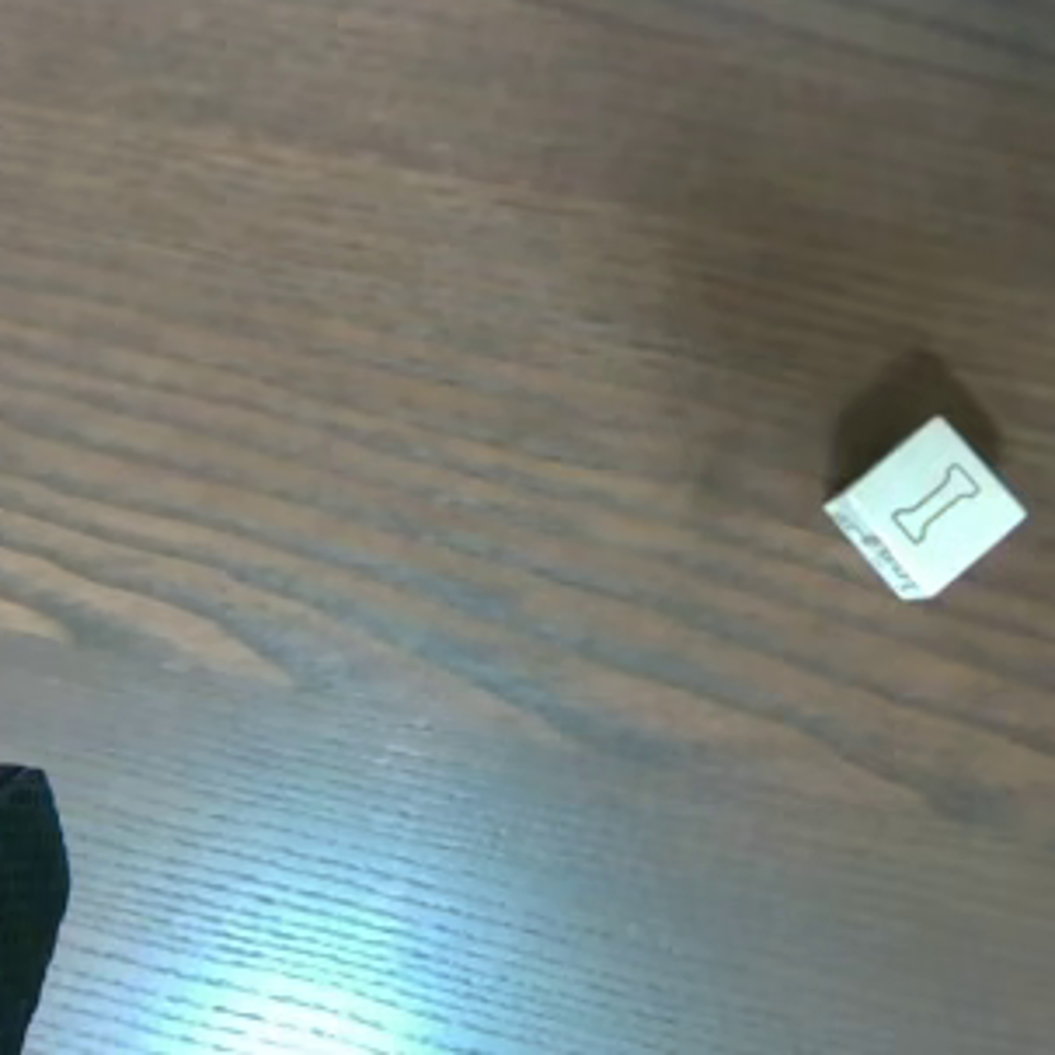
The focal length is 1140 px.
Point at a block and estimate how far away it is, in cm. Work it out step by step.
Position in the image: (927, 513)
Endpoints: (870, 559), (983, 465)
Size in the image = √((983 − 870)² + (559 − 465)²) = 147 px
Physical size ≈ 3.3 cm
Distance = focal length × physical size / size in the image = 1140 × 3.3 / 147 = 25.6 cm
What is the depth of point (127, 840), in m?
0.28
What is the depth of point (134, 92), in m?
0.32
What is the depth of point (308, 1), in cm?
31.9
